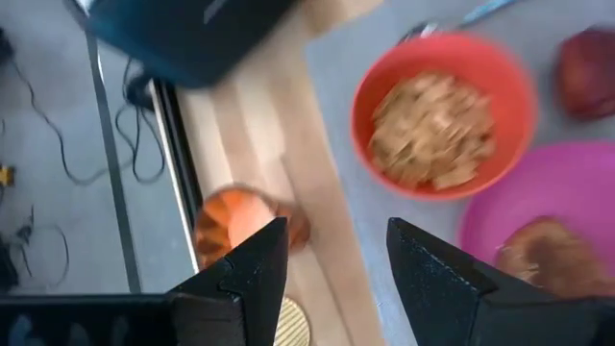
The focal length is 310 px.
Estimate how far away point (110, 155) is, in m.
1.673
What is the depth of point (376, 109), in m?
0.325
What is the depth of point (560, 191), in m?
0.290
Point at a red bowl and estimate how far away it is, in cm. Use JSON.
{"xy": [459, 54], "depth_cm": 29.0}
